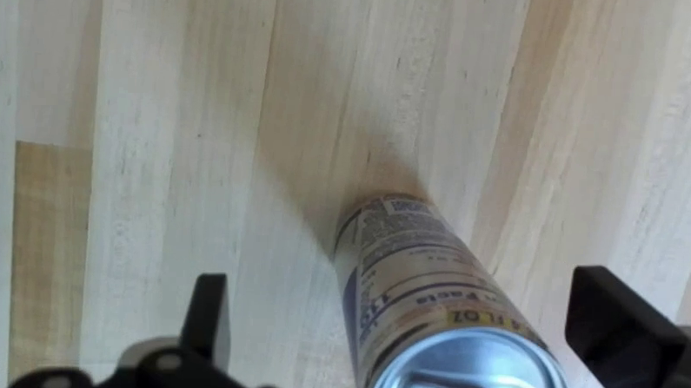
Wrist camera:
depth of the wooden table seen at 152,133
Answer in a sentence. That's 26.9cm.
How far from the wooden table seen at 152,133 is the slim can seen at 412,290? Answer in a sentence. I get 14.2cm.
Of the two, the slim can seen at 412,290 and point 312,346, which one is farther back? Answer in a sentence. It would be point 312,346.
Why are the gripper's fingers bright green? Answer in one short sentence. The gripper's fingers are actually black, not bright green.
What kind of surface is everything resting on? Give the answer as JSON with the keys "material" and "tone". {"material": "wood", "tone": "light"}
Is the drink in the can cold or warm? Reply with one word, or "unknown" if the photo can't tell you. Unknown
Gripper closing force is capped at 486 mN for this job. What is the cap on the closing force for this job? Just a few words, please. 486 mN
